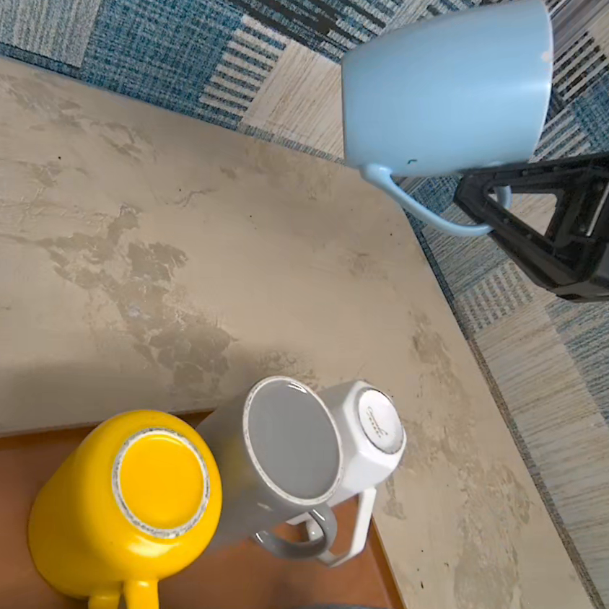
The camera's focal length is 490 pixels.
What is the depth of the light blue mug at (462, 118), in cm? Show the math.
Actual size: about 10.5 cm
Opposite edges: (344, 121), (545, 116)
Apparent size = sqrt((545 - 344)^2 + (121 - 116)^2) = 201 px
Distance from the camera = focal length * actual size / apparent size = 490 * 10.5 / 201 = 25.6 cm
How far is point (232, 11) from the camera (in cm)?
50.7
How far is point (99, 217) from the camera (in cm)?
41.8
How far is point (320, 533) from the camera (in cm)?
39.0
